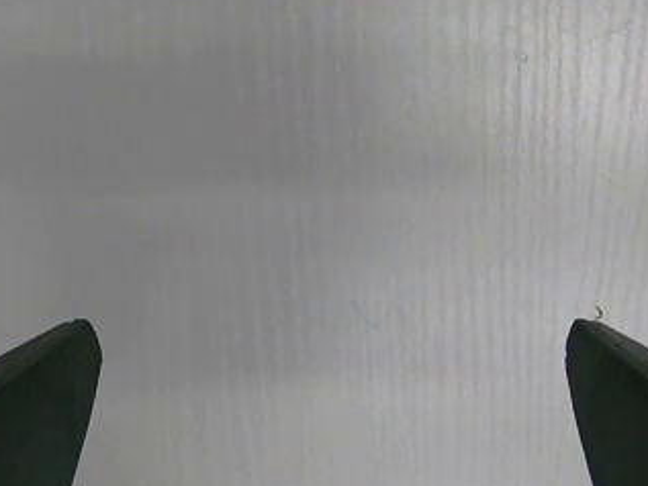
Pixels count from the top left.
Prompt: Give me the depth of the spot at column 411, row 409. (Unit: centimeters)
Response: 24.9 cm

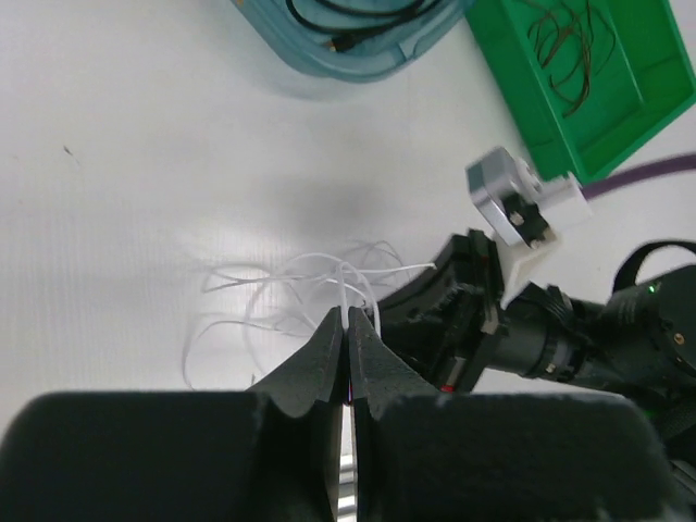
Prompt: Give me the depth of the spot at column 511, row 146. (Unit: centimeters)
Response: 49.1 cm

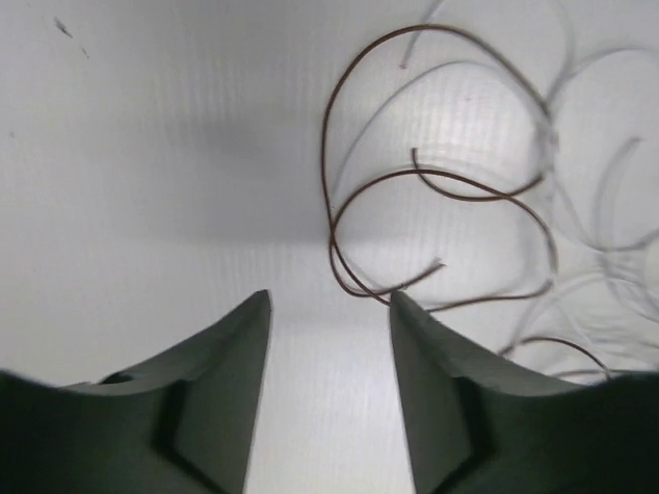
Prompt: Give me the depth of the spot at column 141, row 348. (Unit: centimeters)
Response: 21.1 cm

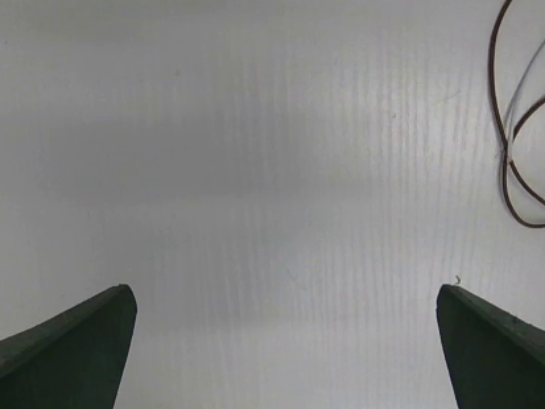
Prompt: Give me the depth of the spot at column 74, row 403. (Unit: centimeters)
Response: 10.9 cm

